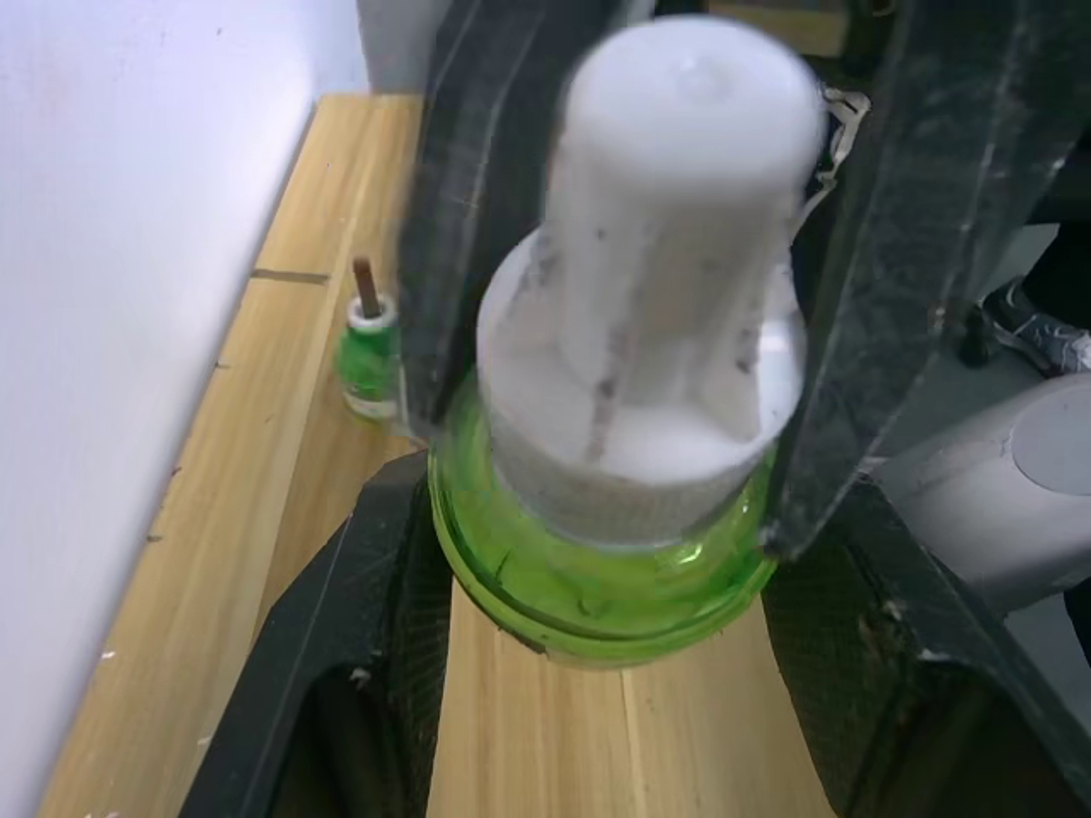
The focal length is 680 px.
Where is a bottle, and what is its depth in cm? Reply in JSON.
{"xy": [600, 464], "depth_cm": 5.7}
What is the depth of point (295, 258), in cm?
40.8
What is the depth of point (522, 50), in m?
0.066
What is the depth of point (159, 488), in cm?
31.3
